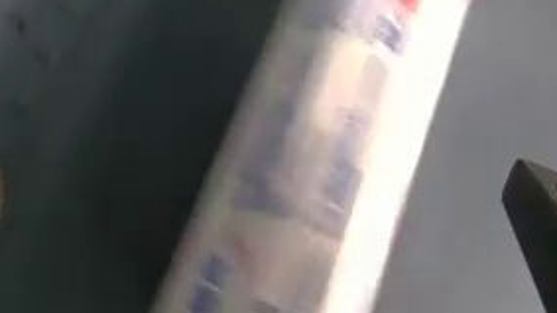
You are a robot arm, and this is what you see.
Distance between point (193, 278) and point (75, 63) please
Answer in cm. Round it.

about 14 cm

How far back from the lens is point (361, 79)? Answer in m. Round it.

about 0.18 m

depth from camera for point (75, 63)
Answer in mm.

about 270 mm

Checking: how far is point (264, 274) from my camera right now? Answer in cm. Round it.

about 15 cm

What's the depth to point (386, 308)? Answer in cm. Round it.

about 21 cm

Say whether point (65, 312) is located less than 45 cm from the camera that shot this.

yes

